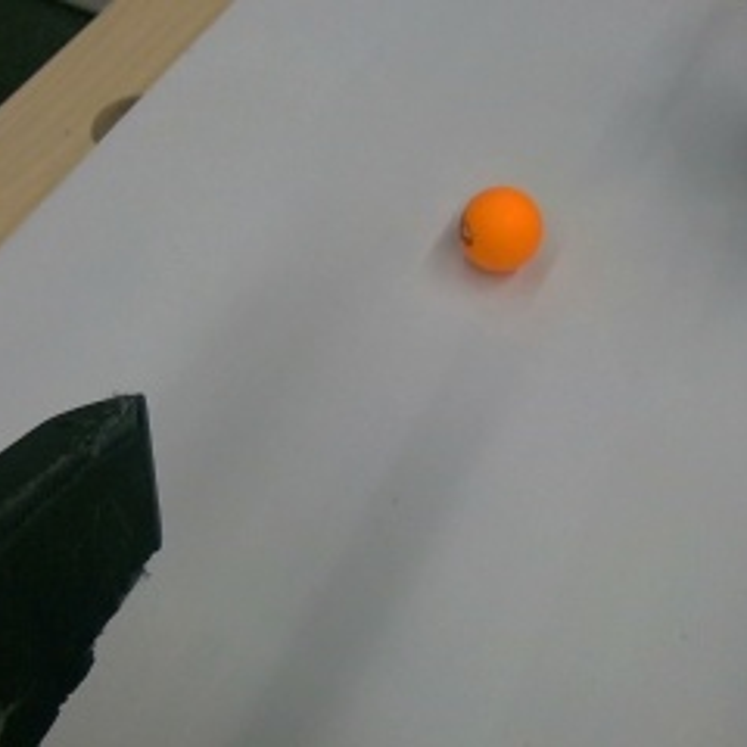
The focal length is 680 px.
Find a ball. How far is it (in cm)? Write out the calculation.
Location: (502, 228)
Opposite edges: (502, 185), (502, 275)
Size in pixels = 275 − 185 = 90 px
Actual size ≈ 4.2 cm
Depth = focal length × actual size ÷ size in pixels = 680 × 4.2 ÷ 90 = 31.7 cm
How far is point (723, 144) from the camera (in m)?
0.381
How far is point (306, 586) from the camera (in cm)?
27.7
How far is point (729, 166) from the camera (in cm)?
37.4
